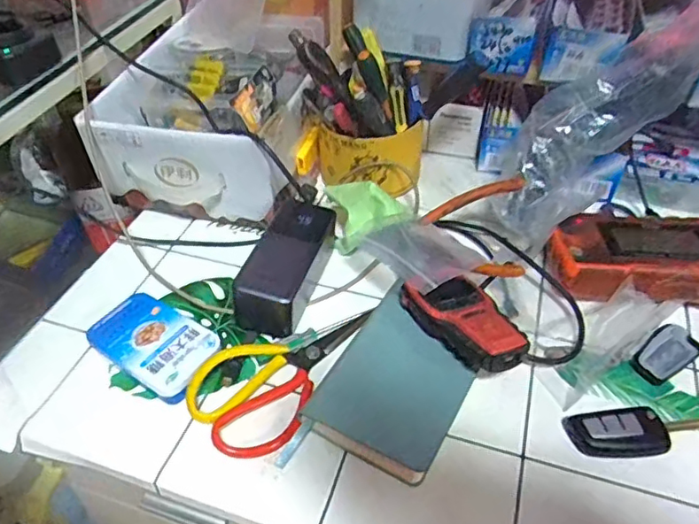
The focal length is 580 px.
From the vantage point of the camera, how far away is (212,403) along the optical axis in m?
0.450

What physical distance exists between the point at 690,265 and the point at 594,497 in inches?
8.45

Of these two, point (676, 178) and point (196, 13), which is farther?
point (196, 13)

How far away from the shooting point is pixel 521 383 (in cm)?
46.5

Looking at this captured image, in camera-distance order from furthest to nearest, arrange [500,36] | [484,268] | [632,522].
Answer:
[500,36] → [484,268] → [632,522]

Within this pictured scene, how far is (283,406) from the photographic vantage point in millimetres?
444

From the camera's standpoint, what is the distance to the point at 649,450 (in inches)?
16.25

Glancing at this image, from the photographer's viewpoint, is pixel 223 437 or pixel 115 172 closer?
pixel 223 437

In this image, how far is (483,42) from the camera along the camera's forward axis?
0.580 m

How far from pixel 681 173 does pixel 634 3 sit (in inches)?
6.98

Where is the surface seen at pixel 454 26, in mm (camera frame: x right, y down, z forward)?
(105, -236, 587)

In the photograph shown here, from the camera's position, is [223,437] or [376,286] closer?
[223,437]

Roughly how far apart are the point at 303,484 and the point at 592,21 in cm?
52.3

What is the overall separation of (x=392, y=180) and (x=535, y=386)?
256 mm

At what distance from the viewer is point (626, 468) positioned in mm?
410

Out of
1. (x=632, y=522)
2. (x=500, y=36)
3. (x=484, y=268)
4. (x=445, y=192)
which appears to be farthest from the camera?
(x=445, y=192)

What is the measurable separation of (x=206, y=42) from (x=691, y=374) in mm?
578

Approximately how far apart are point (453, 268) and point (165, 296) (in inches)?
10.10

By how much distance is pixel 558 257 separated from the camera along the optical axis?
516 millimetres

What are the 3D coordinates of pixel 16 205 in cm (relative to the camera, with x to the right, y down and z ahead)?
(-46.6, -7.9, 78.3)

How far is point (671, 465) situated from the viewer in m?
0.412

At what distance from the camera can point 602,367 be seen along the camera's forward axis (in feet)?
1.536

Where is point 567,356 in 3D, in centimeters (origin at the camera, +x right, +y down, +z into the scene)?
(17.7, 7.7, 48.4)
